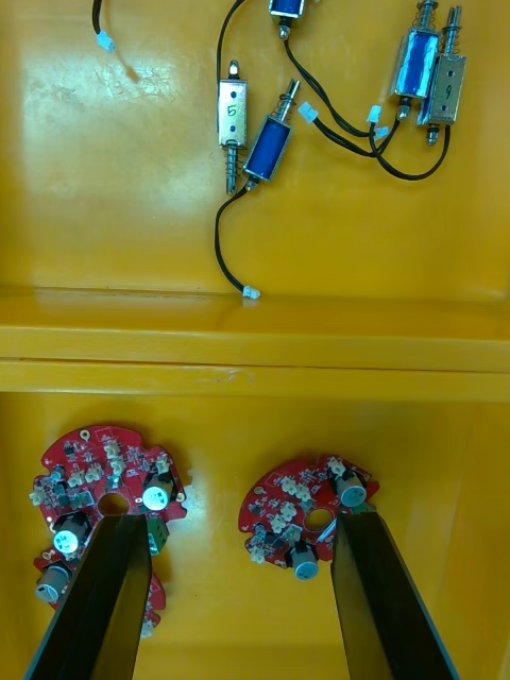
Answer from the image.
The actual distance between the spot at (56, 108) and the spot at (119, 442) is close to seven inches.
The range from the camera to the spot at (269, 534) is eleven inches.
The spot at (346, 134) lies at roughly nine inches from the camera.
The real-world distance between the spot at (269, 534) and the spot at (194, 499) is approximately two inches.
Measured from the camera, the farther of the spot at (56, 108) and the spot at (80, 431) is the spot at (80, 431).
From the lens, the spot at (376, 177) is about nine inches away.
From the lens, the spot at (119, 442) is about ten inches away.
